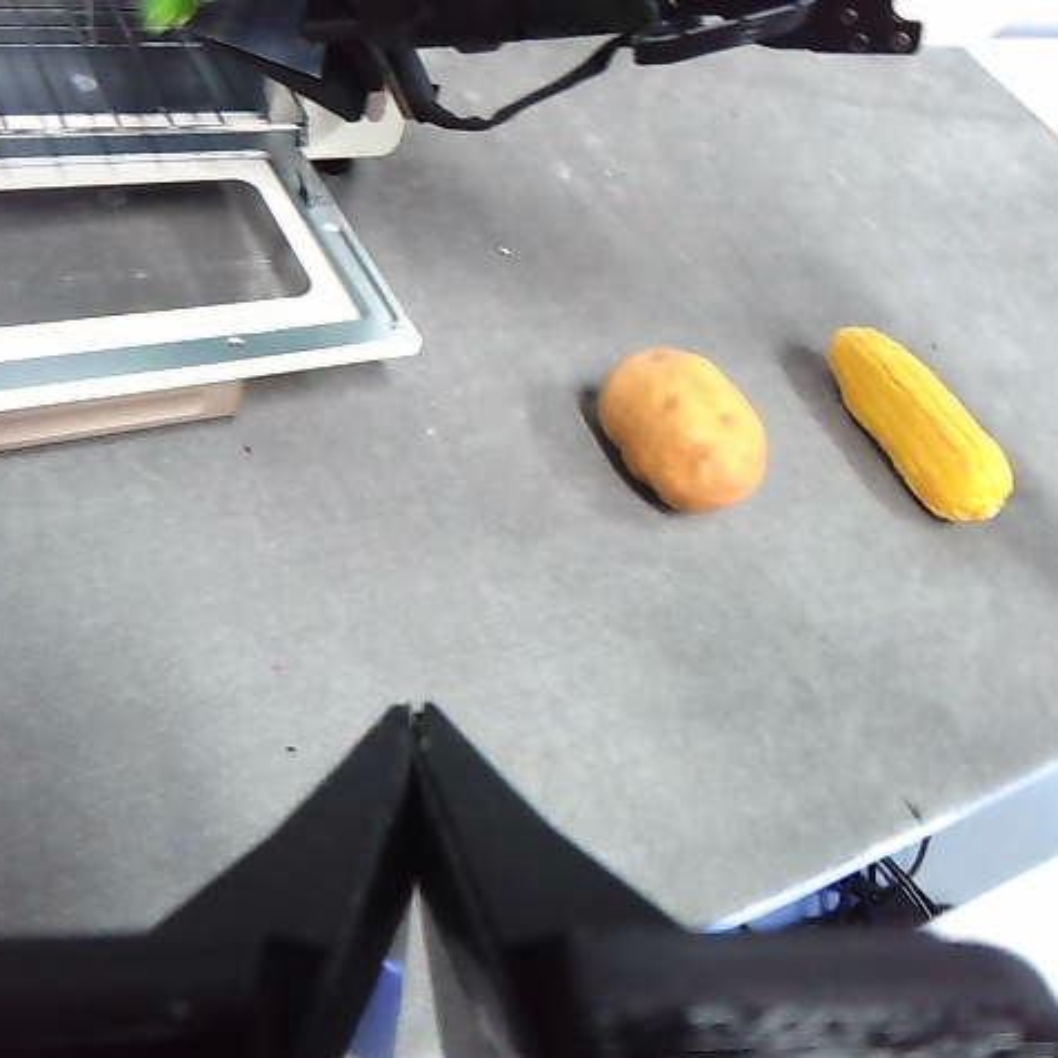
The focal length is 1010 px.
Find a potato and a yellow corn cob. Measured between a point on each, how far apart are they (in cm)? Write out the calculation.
Potato: pixel (685, 427), depth: about 46.4 cm
Yellow corn cob: pixel (952, 465), depth: about 52.7 cm
Gap across the image: about 15.5 cm
Depth gap = 52.7 - 46.4 = 6.3 cm
Total distance = sqrt(gap across the image^2 + depth gap^2) = sqrt(15.5^2 + 6.3^2) = 16.7 cm
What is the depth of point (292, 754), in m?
0.38
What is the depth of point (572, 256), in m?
0.61
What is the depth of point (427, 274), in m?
0.56
